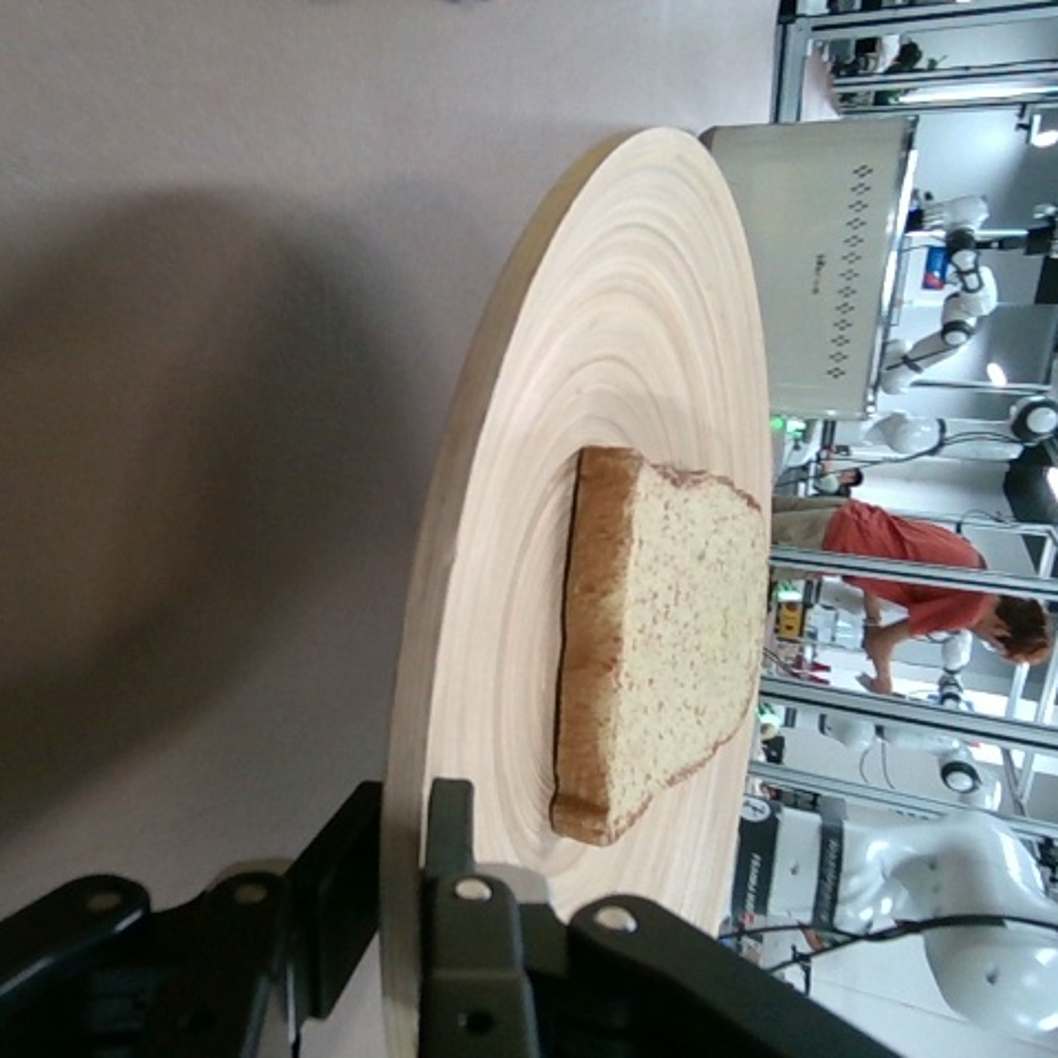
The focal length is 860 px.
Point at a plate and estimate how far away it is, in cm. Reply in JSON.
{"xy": [627, 331], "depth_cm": 23.5}
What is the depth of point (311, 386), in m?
0.261
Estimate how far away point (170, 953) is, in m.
0.107
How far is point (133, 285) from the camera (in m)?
0.192
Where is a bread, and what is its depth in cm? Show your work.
Pixel: (657, 638)
Opposite edges: (648, 805), (674, 469)
Size in the image = sqrt((674 - 648)^2 + (805 - 469)^2) = 337 px
Physical size ≈ 9.8 cm
Distance from the camera = focal length * physical size / size in the image = 860 * 9.8 / 337 = 25.0 cm
